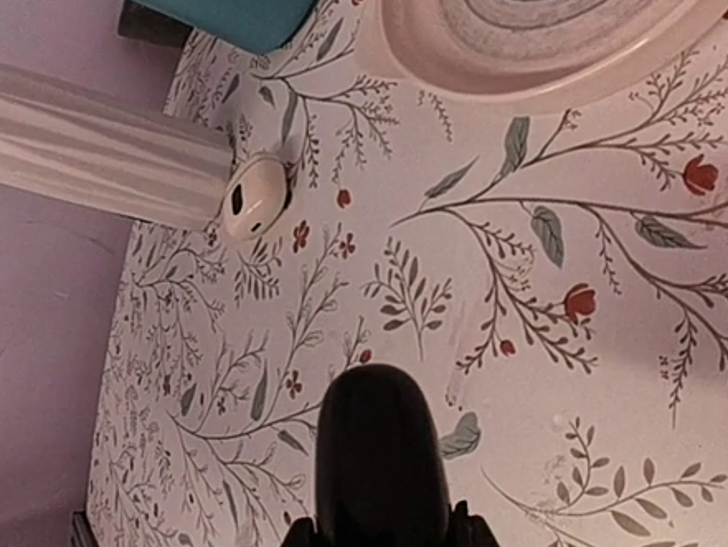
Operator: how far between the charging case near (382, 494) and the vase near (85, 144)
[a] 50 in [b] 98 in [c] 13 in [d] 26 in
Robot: [c]
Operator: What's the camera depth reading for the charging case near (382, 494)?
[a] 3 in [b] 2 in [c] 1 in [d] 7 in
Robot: [a]
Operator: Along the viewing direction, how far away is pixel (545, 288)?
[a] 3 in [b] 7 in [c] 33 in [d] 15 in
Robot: [b]
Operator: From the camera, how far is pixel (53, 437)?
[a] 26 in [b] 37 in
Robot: [a]
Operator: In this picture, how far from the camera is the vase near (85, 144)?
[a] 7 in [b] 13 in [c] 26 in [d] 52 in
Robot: [b]
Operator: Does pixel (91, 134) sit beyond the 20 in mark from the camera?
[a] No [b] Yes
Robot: [a]
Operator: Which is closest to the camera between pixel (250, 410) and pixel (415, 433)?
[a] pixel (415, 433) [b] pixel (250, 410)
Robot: [a]
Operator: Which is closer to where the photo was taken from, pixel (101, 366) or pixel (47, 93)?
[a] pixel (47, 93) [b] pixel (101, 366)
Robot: [a]
